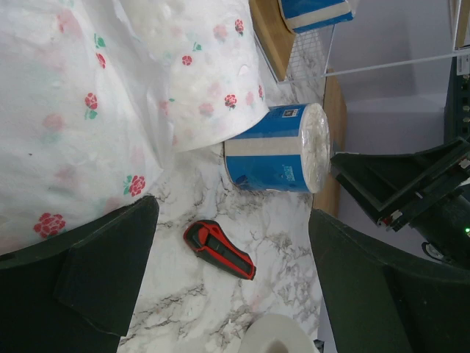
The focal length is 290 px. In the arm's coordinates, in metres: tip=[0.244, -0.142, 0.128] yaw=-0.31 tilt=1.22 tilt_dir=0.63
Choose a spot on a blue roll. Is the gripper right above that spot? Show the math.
Blue roll: pixel (281, 154)
Where the gripper would land: (89, 204)
Offset right in the image: about 0.170 m
Offset up in the image: about 0.044 m
Image right, in the arm's axes = (cos(yaw), sin(yaw)) = (cos(-0.31), sin(-0.31)) = (0.952, -0.305)
Image up, in the arm's axes = (-sin(yaw), cos(yaw)) = (0.305, 0.952)
Move = offset right * image right + offset up * image up = 0.170 * (0.952, -0.305) + 0.044 * (0.305, 0.952) = (0.175, -0.010) m
Target = tip + move = (0.244, -0.142) + (0.175, -0.010) = (0.419, -0.152) m
Length of the move = sqrt(0.175^2 + (-0.010)^2) = 0.175 m
Lined up (within 0.02 m)? 0.175 >= 0.02, so no
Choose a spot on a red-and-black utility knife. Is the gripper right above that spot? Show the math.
Red-and-black utility knife: pixel (204, 237)
Where the gripper would land: (89, 204)
Offset right in the image: about 0.118 m
Offset up in the image: about -0.044 m
Image right, in the arm's axes = (cos(yaw), sin(yaw)) = (cos(-0.31), sin(-0.31)) = (0.952, -0.305)
Image up, in the arm's axes = (-sin(yaw), cos(yaw)) = (0.305, 0.952)
Move = offset right * image right + offset up * image up = 0.118 * (0.952, -0.305) + (-0.044) * (0.305, 0.952) = (0.099, -0.078) m
Target = tip + move = (0.244, -0.142) + (0.099, -0.078) = (0.343, -0.220) m
Length of the move = sqrt(0.099^2 + (-0.078)^2) = 0.126 m
Lined up (within 0.02 m)? 0.126 >= 0.02, so no
